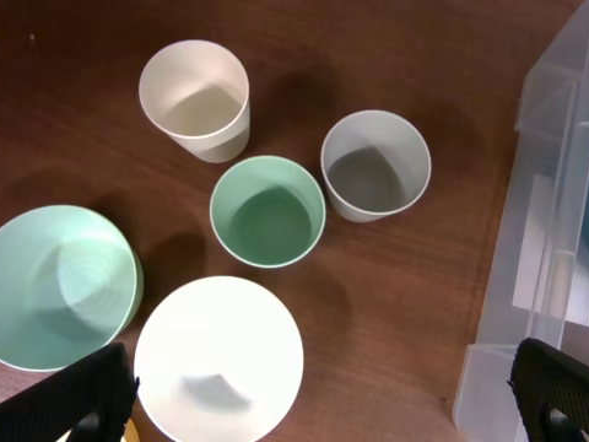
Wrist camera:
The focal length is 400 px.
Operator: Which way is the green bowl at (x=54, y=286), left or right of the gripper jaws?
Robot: Left
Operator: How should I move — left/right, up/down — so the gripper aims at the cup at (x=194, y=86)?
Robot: Left by 110 mm and up by 28 mm
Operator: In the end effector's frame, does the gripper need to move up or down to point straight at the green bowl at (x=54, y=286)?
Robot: Down
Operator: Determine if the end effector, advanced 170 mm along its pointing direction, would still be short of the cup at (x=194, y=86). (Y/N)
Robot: Y
